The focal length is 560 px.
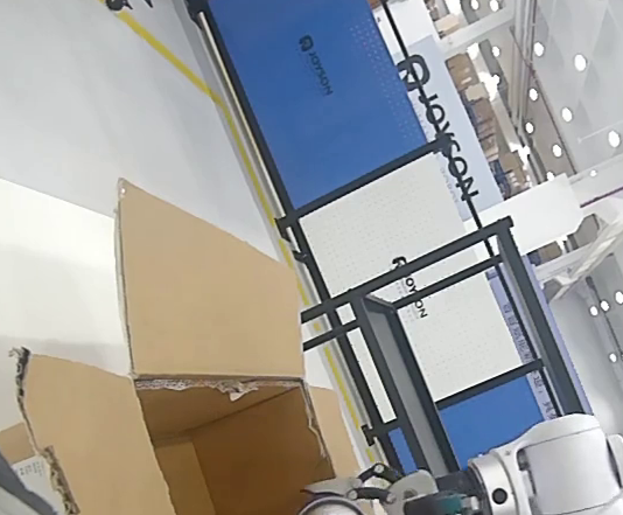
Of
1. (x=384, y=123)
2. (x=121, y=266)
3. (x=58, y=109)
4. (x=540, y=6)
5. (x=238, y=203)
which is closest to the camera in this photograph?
(x=121, y=266)

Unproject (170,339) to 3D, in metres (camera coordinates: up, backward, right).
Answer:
(-0.055, -0.394, -0.095)

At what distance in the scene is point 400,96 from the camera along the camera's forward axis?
3.57 metres

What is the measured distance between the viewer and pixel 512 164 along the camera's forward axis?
593.8 cm

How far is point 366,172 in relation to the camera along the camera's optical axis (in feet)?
11.67

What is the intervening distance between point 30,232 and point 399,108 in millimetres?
3182

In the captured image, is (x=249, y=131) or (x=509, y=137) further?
(x=509, y=137)

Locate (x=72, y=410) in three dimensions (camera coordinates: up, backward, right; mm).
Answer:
(-70, -267, -111)

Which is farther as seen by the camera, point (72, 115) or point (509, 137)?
point (509, 137)

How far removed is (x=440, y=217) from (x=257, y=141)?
4.037 feet

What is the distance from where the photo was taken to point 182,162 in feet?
9.19

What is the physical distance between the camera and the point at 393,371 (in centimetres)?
119.6

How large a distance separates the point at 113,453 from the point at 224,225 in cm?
263.9

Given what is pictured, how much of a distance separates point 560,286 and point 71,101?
5.18 metres

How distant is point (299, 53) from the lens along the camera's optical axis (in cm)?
381.0

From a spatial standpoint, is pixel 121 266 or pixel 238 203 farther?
pixel 238 203

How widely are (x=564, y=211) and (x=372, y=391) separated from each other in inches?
103.08

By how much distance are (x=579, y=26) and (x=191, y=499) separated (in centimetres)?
614.8

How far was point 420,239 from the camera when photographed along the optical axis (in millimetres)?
3383

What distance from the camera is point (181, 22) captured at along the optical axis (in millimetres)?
3752

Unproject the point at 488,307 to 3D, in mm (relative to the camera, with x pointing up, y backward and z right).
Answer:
(-267, -3177, 1013)

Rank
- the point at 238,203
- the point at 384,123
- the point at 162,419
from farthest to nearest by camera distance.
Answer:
the point at 384,123 > the point at 238,203 > the point at 162,419

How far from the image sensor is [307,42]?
3804 millimetres
